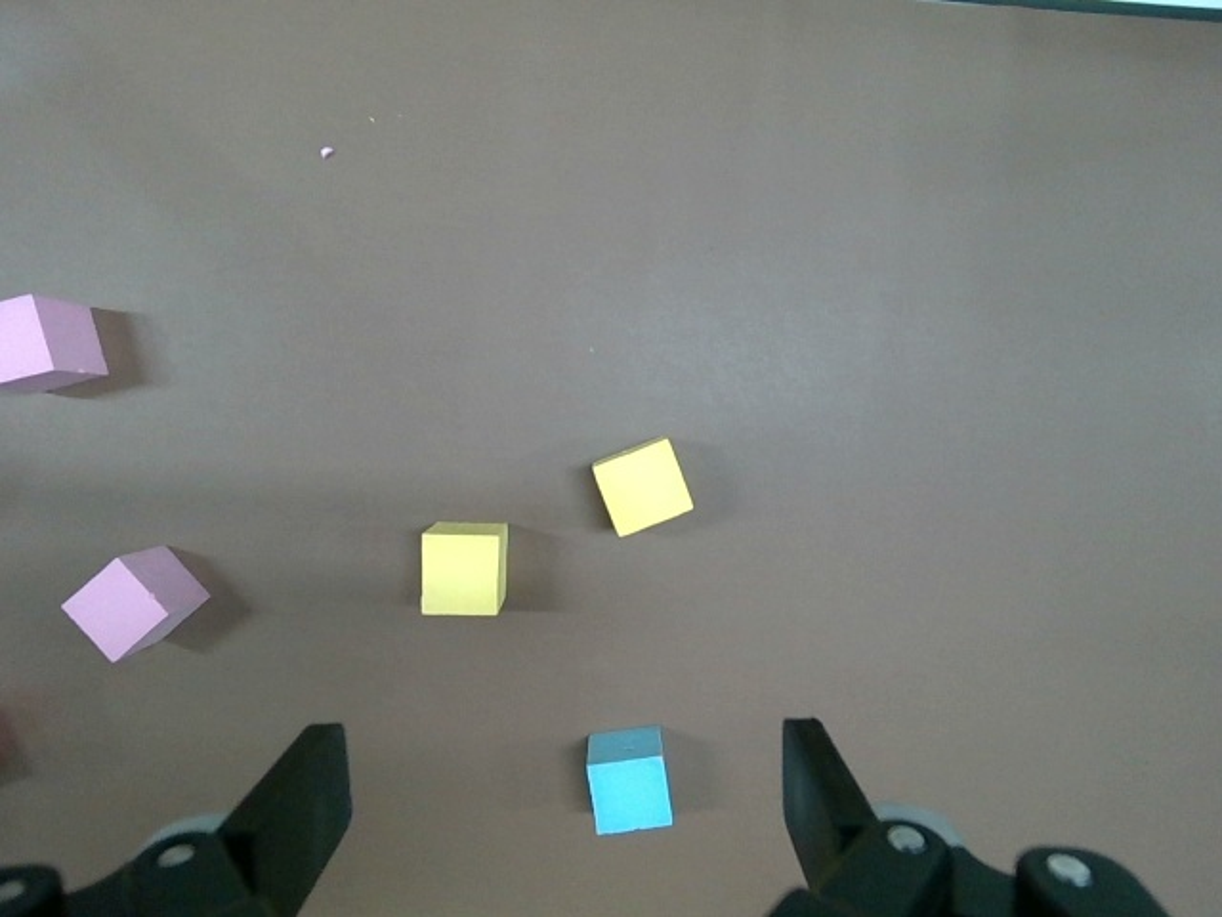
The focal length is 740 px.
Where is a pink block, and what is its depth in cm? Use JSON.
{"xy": [146, 593], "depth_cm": 56.5}
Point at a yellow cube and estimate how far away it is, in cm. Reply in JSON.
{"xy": [642, 486], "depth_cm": 56.4}
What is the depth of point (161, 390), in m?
0.617
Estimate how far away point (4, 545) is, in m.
0.626
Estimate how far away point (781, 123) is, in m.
0.599
